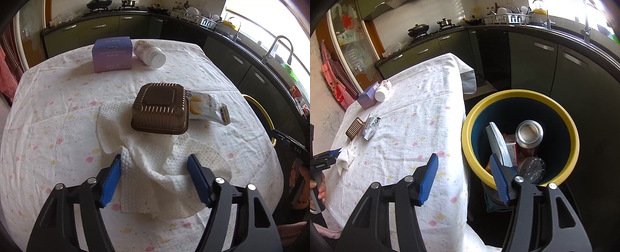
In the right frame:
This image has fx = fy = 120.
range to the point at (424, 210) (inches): 4.1
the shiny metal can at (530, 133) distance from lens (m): 0.219
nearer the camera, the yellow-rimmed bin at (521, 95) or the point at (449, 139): point at (449, 139)
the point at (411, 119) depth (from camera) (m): 0.208
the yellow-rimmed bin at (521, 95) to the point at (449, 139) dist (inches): 8.2
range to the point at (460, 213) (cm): 10.1
